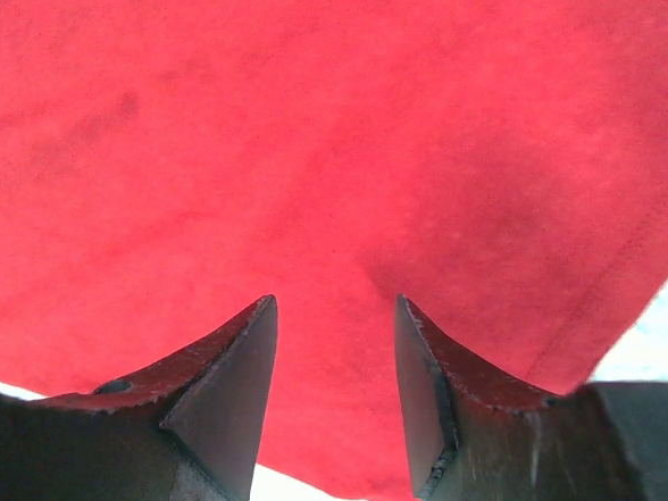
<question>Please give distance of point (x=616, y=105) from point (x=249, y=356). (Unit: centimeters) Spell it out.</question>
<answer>Sixteen centimetres.</answer>
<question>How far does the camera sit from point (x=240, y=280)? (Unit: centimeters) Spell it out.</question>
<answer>Twenty-one centimetres.</answer>
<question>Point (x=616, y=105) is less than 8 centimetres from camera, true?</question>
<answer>No.</answer>
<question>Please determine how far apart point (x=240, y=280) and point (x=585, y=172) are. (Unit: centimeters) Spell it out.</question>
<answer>Sixteen centimetres.</answer>
